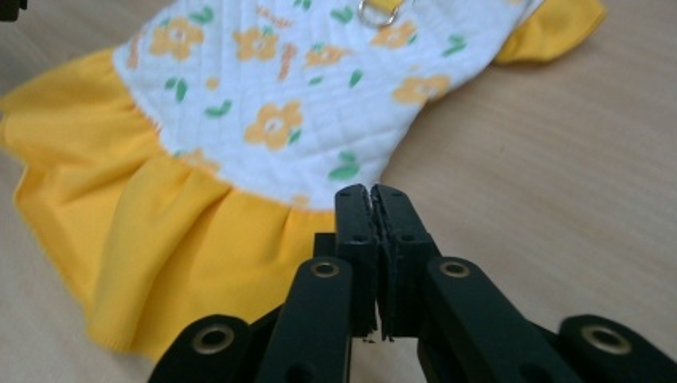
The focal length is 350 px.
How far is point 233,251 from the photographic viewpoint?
0.423 feet

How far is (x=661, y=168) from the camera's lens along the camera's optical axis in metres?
0.156

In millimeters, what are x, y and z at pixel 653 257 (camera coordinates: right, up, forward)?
(124, -26, 135)

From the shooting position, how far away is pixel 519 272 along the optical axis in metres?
0.136

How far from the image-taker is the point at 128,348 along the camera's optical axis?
4.70 inches

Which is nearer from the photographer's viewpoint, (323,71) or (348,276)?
(348,276)

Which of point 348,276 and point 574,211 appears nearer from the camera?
point 348,276

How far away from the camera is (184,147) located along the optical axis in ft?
0.548

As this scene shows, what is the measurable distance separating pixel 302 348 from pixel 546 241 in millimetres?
129

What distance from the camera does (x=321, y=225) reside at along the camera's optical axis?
0.119 metres

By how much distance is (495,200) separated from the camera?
0.505 ft

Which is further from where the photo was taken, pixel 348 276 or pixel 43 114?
pixel 43 114

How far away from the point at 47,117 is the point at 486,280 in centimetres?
22.3

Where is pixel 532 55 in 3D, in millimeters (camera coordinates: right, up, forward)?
(109, 76, 193)

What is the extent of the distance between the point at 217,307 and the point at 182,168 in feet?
0.255

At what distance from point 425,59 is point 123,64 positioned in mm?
169

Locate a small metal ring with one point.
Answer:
(377,10)

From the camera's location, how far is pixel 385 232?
8.5 centimetres
